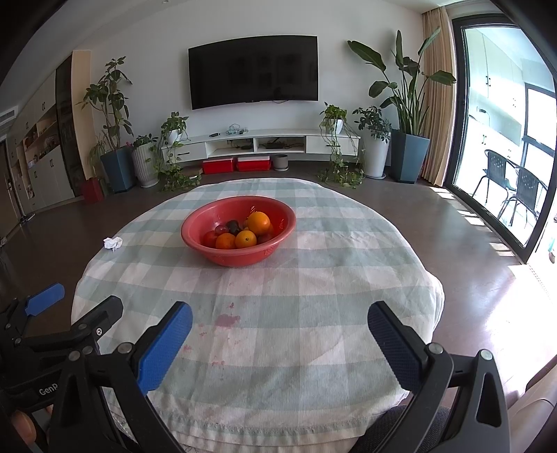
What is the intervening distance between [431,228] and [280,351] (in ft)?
5.203

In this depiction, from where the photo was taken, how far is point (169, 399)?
0.164 meters

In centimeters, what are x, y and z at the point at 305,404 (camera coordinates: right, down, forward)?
(2.7, 16.4, 16.9)

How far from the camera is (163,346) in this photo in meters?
0.070

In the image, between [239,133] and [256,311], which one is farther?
[239,133]

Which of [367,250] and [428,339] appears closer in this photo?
[428,339]

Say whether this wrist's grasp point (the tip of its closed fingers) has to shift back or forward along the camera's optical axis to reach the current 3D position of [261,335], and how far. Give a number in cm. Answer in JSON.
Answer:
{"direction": "forward", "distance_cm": 11.4}

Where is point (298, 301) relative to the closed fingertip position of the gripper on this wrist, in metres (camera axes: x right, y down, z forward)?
(0.025, 0.045, 0.156)

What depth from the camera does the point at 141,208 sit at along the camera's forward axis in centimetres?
167.1

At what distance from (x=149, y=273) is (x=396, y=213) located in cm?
163.4

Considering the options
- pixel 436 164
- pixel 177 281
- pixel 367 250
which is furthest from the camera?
pixel 436 164

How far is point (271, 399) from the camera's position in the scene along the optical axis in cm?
17.5

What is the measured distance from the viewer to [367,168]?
197.8cm

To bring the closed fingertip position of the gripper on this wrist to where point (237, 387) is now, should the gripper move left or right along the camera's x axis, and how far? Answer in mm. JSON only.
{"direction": "left", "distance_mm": 45}

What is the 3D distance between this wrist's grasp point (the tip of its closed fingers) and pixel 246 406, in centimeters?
14.0

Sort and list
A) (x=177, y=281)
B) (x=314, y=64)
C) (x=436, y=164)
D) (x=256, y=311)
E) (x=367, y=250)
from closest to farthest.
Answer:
(x=256, y=311) < (x=177, y=281) < (x=367, y=250) < (x=314, y=64) < (x=436, y=164)

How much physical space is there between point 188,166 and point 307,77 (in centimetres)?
161.4

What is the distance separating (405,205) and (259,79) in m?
1.865

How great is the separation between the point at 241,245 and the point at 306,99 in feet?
7.035

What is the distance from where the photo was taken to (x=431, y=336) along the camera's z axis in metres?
0.216

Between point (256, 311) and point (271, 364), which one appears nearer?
point (271, 364)

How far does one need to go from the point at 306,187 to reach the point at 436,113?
2.379 m

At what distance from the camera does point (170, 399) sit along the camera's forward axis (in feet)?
0.538

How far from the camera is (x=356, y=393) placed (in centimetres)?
17.3

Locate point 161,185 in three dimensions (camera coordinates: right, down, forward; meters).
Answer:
(-1.320, -0.631, 2.071)

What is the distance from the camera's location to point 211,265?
34.9cm

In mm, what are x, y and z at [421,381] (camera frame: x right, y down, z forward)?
(46, 45, 46)
